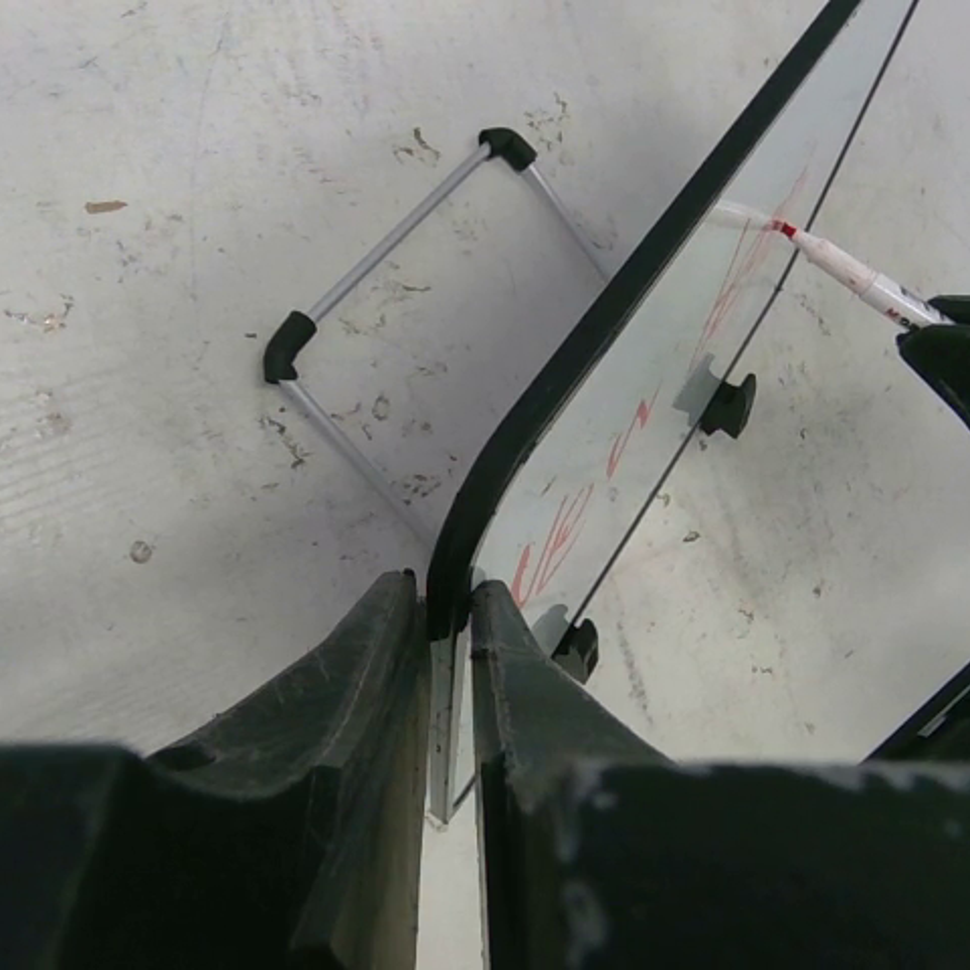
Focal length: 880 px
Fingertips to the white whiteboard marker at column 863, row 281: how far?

~0.202 m

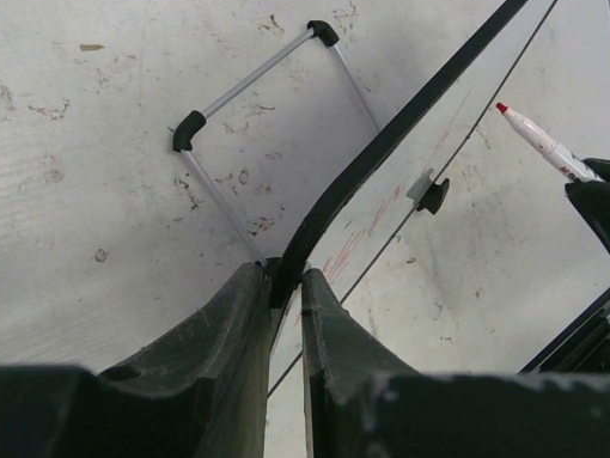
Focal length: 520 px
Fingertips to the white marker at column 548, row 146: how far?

~0.164 m

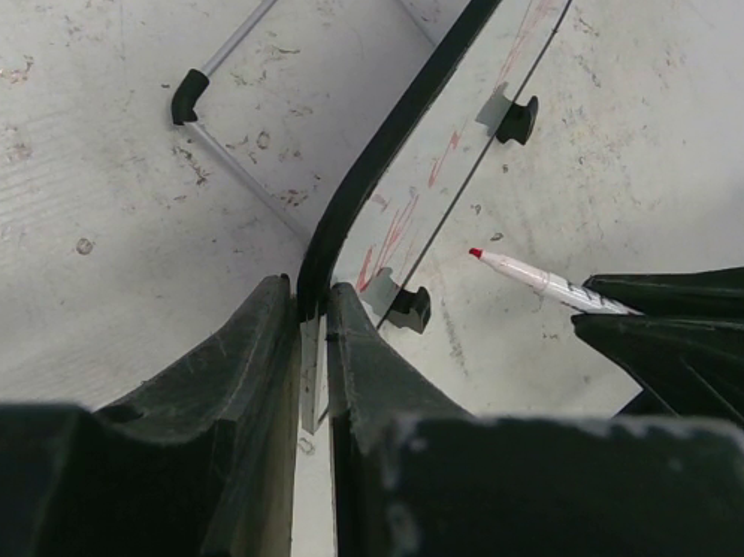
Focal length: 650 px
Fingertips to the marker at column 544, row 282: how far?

~0.148 m

